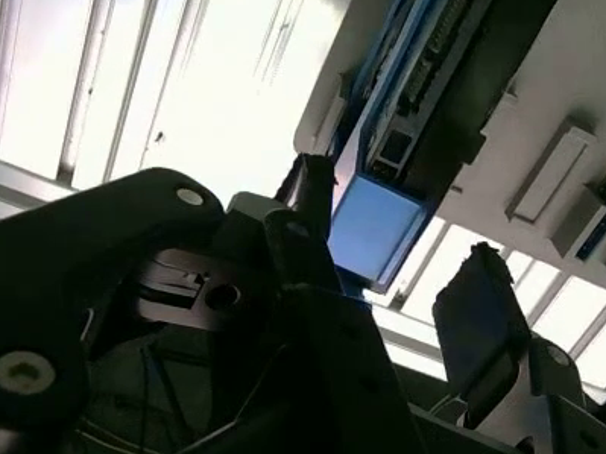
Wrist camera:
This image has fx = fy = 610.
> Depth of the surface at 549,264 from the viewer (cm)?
33.2 cm
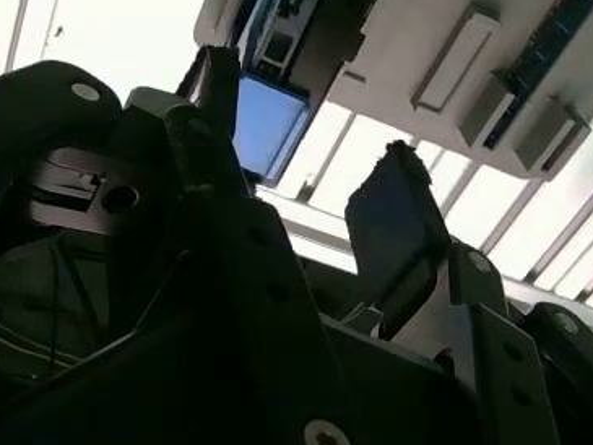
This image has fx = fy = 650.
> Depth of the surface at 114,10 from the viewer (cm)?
31.4 cm
